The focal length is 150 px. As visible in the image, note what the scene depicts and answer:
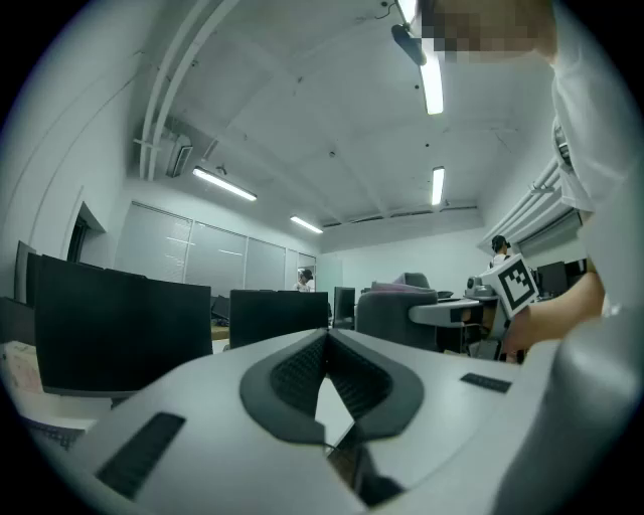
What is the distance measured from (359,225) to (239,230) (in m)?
3.646

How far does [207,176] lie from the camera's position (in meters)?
1.849

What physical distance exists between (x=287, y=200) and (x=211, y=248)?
7.879ft

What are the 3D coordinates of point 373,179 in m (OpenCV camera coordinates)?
(1.115, -1.721, 3.112)

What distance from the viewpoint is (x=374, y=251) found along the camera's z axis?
176.78 inches

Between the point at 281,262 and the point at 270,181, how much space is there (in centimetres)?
206.2

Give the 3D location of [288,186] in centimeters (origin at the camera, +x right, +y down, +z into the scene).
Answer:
(-88.1, -171.4, 349.9)

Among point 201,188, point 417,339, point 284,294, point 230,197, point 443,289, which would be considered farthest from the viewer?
point 443,289

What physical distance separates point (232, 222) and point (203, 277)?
1.288 meters

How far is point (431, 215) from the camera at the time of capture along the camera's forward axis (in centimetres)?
383.9

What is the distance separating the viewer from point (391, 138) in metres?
2.030

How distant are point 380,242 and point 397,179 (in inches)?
77.44

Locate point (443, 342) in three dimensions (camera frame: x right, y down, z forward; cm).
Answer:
(19.2, 14.0, 18.8)

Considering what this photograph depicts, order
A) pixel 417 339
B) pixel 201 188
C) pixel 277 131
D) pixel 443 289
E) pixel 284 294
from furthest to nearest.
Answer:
pixel 443 289 → pixel 201 188 → pixel 277 131 → pixel 284 294 → pixel 417 339

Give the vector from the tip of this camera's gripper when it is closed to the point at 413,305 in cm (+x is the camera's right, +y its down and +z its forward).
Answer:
(12.5, 2.1, 9.3)

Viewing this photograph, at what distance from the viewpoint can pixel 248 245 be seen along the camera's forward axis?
321.7 centimetres

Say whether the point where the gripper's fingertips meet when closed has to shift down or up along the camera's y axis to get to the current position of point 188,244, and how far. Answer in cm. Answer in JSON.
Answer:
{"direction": "up", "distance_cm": 25.1}

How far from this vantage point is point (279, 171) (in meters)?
2.782

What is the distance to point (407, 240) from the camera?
405.7 cm

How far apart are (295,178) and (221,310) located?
3022mm

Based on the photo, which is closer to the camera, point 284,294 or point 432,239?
point 284,294

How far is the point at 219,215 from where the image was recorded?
2.720m

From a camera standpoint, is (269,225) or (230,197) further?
(269,225)

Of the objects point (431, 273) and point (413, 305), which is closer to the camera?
point (413, 305)

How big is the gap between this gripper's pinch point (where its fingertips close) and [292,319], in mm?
666

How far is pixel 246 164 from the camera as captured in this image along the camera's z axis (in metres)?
2.674

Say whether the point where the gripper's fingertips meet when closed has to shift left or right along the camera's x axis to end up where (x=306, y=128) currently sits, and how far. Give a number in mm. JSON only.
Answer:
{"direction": "left", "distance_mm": 293}
